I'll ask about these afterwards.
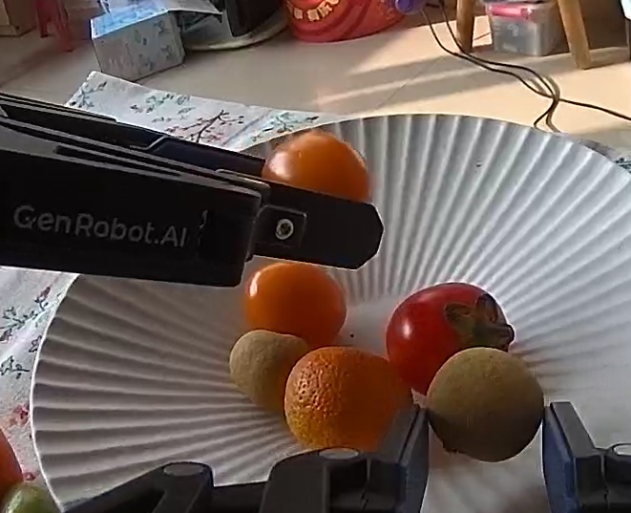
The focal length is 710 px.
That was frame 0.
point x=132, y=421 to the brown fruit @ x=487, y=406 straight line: 11.7 cm
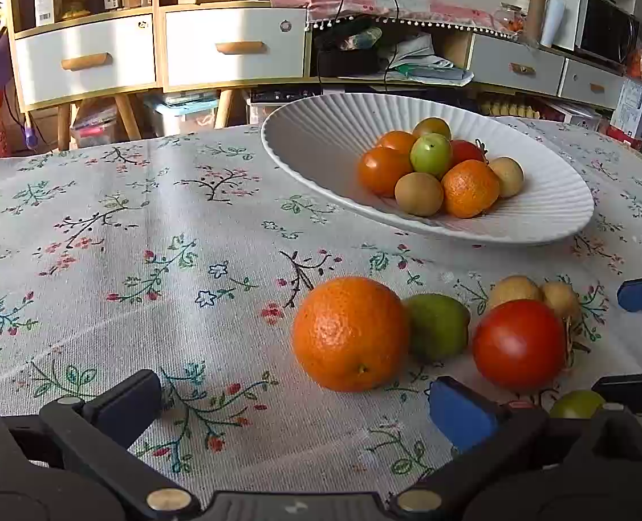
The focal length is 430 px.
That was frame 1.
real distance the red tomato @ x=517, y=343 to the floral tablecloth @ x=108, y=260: 18.8 cm
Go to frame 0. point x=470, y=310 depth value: 19.4 cm
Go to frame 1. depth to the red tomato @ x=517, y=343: 14.2 cm
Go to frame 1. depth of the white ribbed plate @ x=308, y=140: 26.0 cm
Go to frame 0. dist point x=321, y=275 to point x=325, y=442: 6.5 cm
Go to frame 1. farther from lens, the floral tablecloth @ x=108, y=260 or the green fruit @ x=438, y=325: the floral tablecloth
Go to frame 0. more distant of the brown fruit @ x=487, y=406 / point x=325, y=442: point x=325, y=442
